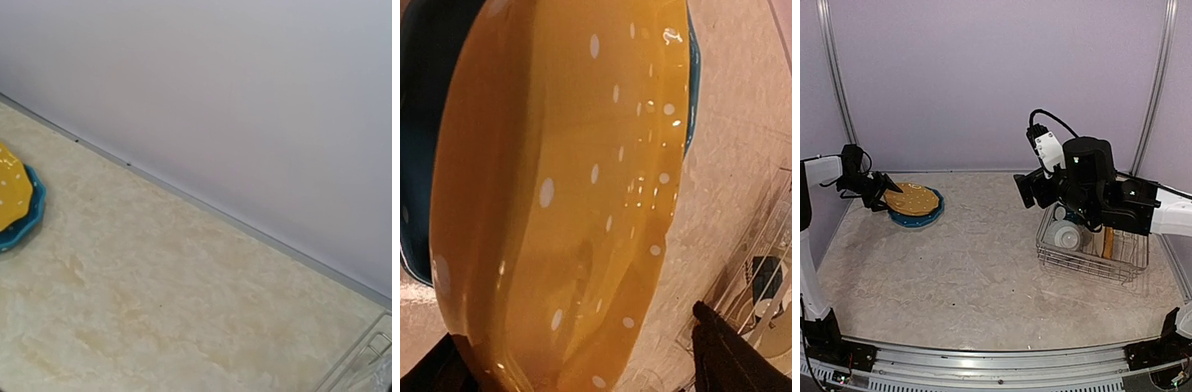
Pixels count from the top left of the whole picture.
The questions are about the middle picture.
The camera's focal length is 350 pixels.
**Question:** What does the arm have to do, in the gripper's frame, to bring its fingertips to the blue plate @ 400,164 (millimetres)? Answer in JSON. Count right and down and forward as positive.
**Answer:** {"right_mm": -64, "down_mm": -36, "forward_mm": 34}

